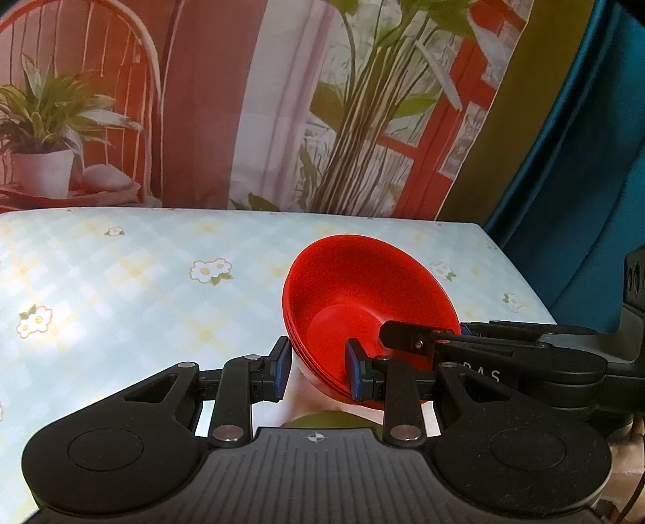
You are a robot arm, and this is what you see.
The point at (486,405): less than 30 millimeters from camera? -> no
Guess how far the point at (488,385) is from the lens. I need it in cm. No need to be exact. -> about 8 centimeters
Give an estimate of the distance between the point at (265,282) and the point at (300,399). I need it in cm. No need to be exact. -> about 13 centimeters
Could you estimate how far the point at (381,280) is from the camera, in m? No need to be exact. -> about 0.21 meters
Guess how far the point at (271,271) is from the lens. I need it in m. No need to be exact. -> about 0.33 meters
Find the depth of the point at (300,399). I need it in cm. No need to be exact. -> about 23 centimeters
